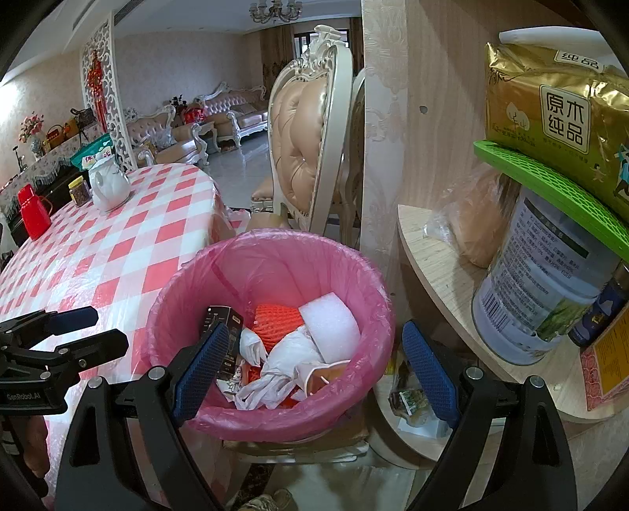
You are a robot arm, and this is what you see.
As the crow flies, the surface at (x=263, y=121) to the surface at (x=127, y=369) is 4743 millimetres.
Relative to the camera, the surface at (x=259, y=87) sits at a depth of 4518 millimetres.
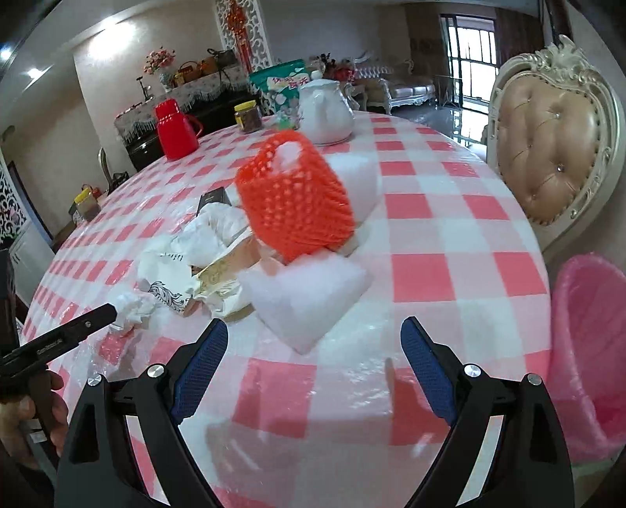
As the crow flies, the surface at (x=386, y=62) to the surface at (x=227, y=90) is 3550 millimetres.
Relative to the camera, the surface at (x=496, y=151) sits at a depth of 555 millimetres.
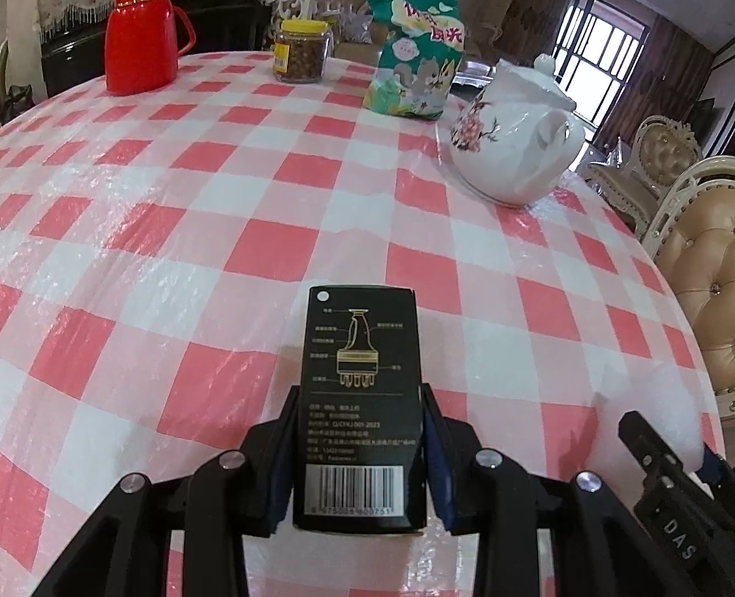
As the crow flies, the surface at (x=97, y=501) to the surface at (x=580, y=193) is 636 millimetres.
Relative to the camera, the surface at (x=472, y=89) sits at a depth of 3710 millimetres.
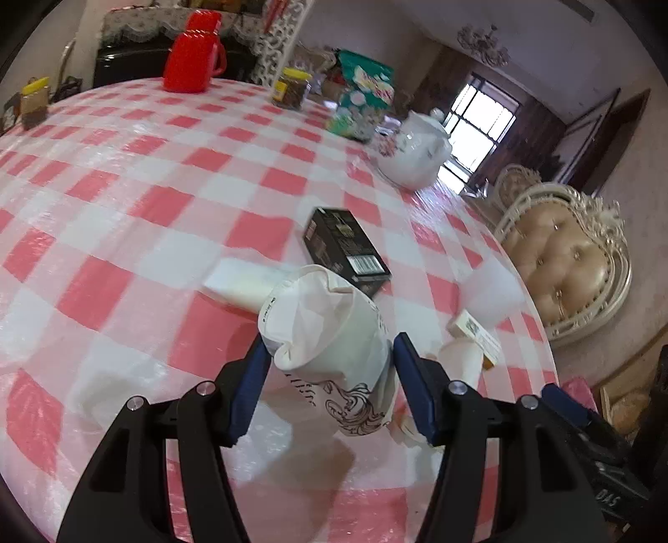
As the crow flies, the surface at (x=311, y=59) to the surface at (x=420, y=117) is 3244 millimetres.
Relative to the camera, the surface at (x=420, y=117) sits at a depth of 377 millimetres.
